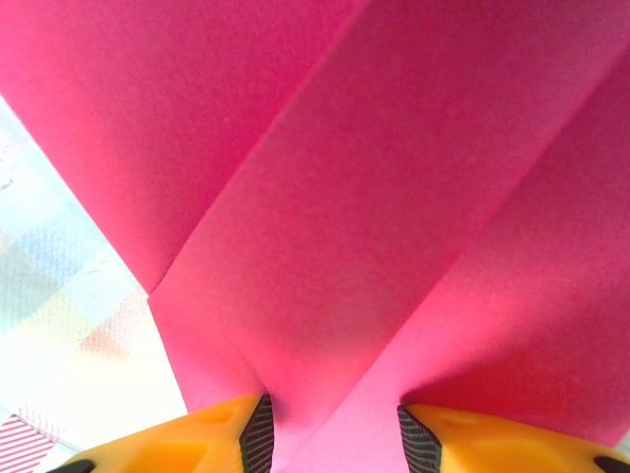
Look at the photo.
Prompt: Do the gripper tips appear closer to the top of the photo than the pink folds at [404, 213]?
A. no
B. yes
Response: A.

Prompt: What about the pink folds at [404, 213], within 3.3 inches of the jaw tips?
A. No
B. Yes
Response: B.

